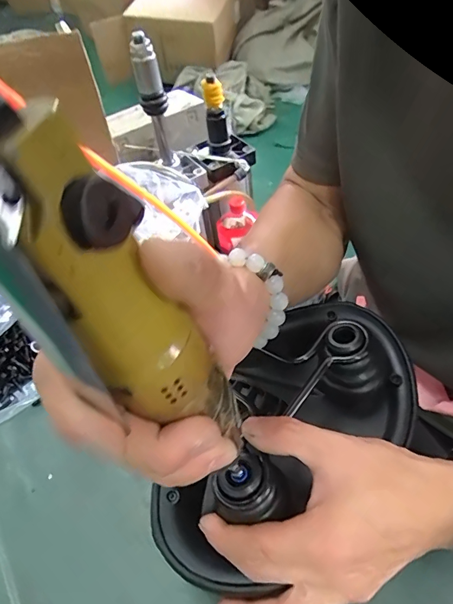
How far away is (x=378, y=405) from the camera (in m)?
0.34

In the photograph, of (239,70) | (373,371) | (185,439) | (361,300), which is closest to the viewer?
(185,439)

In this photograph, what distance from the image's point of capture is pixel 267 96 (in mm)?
2275

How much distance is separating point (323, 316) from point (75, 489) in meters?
0.27

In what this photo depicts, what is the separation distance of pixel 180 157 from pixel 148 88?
19.0 cm

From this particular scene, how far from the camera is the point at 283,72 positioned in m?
2.37

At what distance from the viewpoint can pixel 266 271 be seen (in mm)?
263

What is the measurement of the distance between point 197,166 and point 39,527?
28.34 inches

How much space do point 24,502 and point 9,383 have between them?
12.6 centimetres

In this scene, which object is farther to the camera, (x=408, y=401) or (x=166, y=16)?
(x=166, y=16)

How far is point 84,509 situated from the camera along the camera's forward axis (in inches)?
14.26

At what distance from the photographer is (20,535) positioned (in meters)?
0.35

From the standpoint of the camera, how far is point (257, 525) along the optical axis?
0.815 ft

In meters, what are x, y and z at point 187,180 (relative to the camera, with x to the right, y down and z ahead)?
(-0.077, -0.239, 0.836)

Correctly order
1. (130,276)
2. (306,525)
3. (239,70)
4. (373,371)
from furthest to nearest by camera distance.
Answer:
(239,70) > (373,371) > (306,525) > (130,276)

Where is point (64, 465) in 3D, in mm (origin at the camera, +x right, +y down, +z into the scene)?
(-148, 149, 386)

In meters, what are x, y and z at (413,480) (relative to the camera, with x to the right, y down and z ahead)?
(0.107, 0.102, 0.241)

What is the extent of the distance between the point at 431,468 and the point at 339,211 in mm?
220

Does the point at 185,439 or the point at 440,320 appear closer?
the point at 185,439

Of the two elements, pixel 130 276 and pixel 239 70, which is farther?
pixel 239 70

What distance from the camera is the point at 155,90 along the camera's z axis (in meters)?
0.73

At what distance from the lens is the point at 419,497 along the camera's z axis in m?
0.24

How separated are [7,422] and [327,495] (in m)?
0.33
